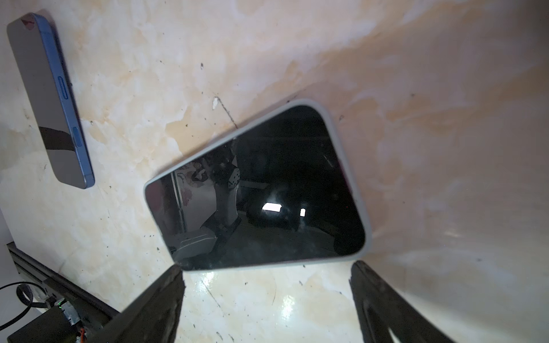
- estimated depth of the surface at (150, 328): 7.0cm
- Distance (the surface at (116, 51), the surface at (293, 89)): 13.8cm
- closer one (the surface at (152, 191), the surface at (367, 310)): The surface at (367, 310)
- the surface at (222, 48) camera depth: 10.5cm
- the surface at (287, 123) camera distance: 8.9cm
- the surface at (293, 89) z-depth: 9.5cm
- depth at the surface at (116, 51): 14.1cm
